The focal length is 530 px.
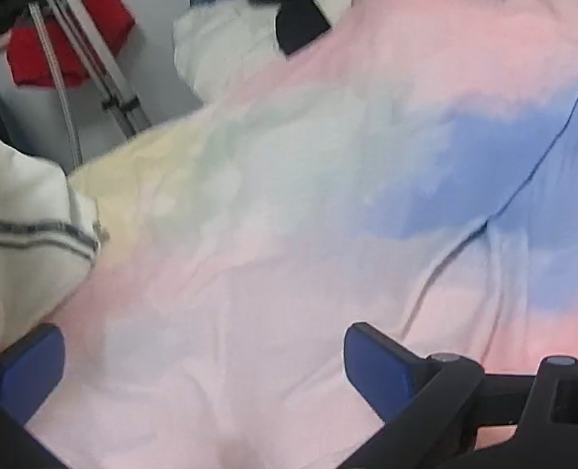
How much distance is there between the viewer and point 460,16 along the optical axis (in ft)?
1.481

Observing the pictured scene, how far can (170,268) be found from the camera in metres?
0.377

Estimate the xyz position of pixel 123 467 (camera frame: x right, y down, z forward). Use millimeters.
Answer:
(-80, 119, 240)

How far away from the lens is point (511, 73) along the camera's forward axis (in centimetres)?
38.1

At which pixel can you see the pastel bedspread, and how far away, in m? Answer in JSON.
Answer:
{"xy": [410, 192], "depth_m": 0.333}

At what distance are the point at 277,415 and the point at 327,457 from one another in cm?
3.8

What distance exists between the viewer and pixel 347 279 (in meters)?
0.297

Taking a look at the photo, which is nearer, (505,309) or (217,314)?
(505,309)

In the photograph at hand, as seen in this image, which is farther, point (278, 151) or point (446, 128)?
point (278, 151)

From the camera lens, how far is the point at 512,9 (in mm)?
441

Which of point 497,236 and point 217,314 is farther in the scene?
point 217,314

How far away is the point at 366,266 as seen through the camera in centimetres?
29.9

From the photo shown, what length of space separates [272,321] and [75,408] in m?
0.127

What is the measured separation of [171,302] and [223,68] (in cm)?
81.1

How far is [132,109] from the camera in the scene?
1341 millimetres

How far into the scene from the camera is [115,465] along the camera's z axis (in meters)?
0.241

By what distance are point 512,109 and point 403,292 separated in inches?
7.01

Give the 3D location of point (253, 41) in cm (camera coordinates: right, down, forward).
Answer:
(-6.7, -40.6, 106.1)
